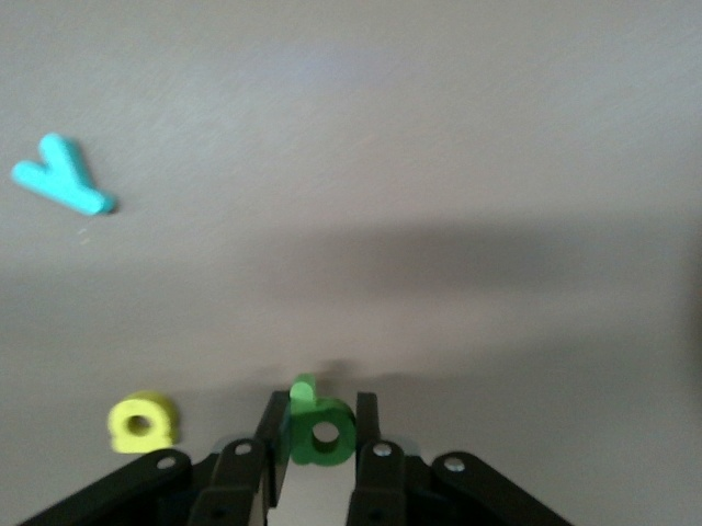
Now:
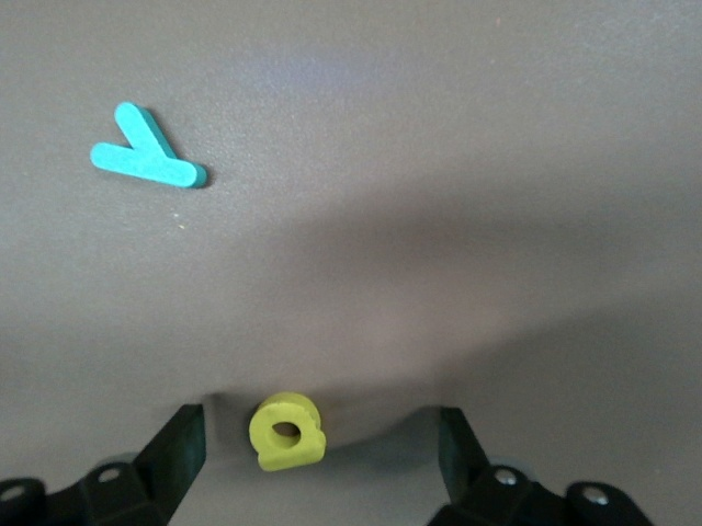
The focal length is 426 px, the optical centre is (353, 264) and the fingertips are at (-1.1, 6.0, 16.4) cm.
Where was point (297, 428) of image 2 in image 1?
[150, 422]
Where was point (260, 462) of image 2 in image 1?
[112, 445]
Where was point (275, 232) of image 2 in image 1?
[167, 258]
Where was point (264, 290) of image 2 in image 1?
[147, 305]
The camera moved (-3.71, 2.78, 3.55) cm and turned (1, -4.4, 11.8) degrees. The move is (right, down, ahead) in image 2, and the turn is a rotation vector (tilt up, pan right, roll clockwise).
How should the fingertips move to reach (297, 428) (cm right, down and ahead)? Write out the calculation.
Same point in image 1: (150, 422)
Lens distortion: small
With the camera's turn undone = (150, 422) rotated by (-1, 4.4, -11.8) degrees = (223, 460)
Parallax in x = 223 − 297 = -74 px
Pixels from centre = 223 − 353 = -130 px
Depth = (focal length × move right − pixels from centre × move ahead) ÷ parallax = (426 × (-3.71) − (-130) × 3.55) ÷ (-74) = (-1580.46 − (-461.5)) ÷ (-74) = -1118.96 ÷ (-74) = 15.1 cm
Right of the camera = (x − centre x) × depth ÷ focal length = (297 − 353) × 15.1 ÷ 426 = -2.0 cm
Down from the camera = (y − centre y) × depth ÷ focal length = (428 − 264) × 15.1 ÷ 426 = 5.8 cm
Offset = (right, down, depth) − fingertips = (-2.0, 5.8, 15.1) − (-1.1, 6.0, 16.4) = (-0.9, -0.2, -1.3) cm
Between the fingers? yes
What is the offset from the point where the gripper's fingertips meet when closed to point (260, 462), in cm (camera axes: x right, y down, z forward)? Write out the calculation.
Same point in image 1: (112, 445)
Lens distortion: small
With the camera's turn undone = (112, 445) rotated by (-1, 4.4, -11.8) degrees = (192, 488)
Parallax in x = 192 − 260 = -68 px
Pixels from centre = 192 − 353 = -161 px
Depth = (focal length × move right − pixels from centre × move ahead) ÷ parallax = (426 × (-3.71) − (-161) × 3.55) ÷ (-68) = (-1580.46 − (-571.55)) ÷ (-68) = -1008.91 ÷ (-68) = 14.8 cm
Right of the camera = (x − centre x) × depth ÷ focal length = (260 − 353) × 14.8 ÷ 426 = -3.2 cm
Down from the camera = (y − centre y) × depth ÷ focal length = (462 − 264) × 14.8 ÷ 426 = 6.9 cm
Offset = (right, down, depth) − fingertips = (-3.2, 6.9, 14.8) − (-1.1, 6.0, 16.4) = (-2.1, 0.9, -1.6) cm
Between the fingers? maybe
